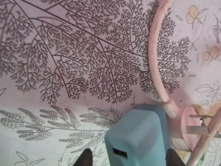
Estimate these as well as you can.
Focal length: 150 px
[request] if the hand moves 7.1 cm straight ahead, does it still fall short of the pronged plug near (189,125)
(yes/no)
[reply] no
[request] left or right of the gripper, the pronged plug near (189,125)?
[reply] Right, I think.
